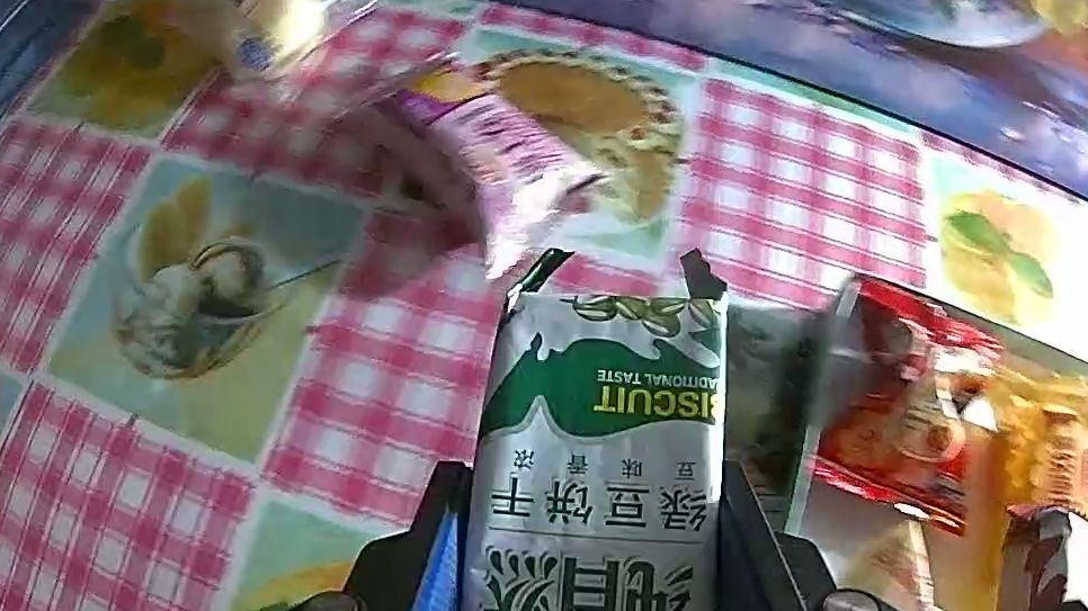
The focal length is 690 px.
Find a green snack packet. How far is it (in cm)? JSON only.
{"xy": [599, 432], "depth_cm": 10.9}
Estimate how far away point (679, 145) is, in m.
0.312
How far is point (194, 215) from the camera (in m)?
0.270
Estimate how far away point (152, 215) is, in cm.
26.8
